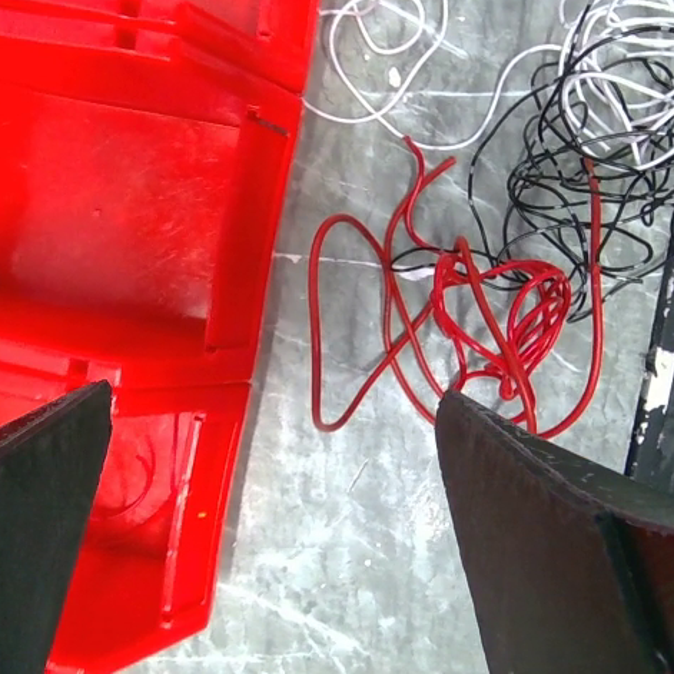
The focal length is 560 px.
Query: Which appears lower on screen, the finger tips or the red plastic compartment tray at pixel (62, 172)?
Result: the finger tips
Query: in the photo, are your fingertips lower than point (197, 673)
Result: no
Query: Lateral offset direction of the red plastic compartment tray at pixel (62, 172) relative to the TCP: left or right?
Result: left
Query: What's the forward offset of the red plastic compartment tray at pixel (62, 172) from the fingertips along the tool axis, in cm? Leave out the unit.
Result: 14.4
